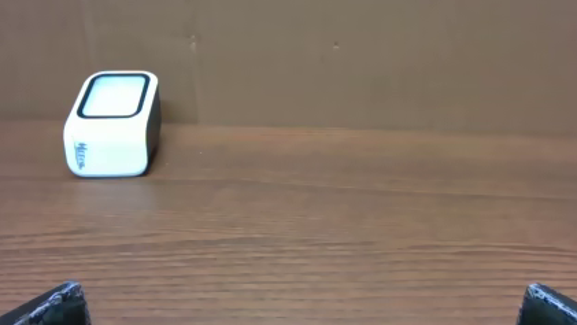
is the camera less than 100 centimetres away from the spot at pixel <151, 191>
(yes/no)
yes
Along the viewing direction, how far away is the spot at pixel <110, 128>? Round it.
It's roughly 48 centimetres from the lens.
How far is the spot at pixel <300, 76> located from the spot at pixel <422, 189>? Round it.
approx 23 centimetres
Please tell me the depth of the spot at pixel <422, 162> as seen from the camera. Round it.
55 centimetres.
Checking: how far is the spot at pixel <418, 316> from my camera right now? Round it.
The depth is 34 centimetres.
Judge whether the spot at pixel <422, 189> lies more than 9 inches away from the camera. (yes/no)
yes
